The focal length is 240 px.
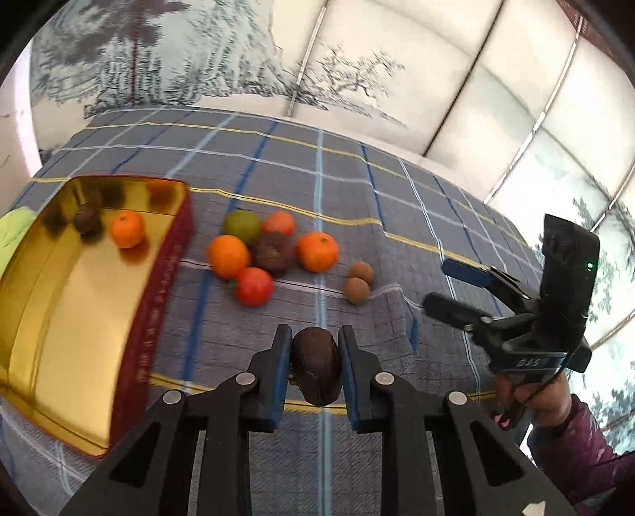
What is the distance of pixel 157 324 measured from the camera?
0.153m

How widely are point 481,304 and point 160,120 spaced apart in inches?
27.25

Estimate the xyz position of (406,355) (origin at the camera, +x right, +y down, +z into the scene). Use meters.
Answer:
(0.080, 0.075, 0.195)

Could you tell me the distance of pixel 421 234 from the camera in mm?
350

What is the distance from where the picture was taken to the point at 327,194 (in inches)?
13.33

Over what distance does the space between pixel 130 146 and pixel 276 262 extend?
368mm

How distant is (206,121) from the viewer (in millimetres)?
408

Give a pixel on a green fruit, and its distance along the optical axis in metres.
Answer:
(241, 224), 0.216 metres

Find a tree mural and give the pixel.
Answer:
(198, 59)

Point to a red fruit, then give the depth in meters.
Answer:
(254, 286), 0.185 meters

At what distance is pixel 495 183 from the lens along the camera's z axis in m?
0.843

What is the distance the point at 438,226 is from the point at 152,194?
42.8 centimetres

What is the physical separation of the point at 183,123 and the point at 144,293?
438mm

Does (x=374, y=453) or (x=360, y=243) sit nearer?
(x=374, y=453)

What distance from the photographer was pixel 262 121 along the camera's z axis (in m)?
0.464

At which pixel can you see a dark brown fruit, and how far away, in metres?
[316, 369], 0.100 metres

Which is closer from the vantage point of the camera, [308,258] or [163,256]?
[163,256]

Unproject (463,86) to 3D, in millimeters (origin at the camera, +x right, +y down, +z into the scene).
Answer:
(492, -611, 529)

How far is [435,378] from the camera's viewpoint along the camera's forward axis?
205 millimetres

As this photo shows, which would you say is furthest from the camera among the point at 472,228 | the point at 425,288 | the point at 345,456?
the point at 472,228

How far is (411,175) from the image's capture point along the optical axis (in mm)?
501

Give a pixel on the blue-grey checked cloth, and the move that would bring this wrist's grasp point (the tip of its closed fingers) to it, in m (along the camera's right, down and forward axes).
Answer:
(357, 190), offset (0.066, -0.160, 0.239)
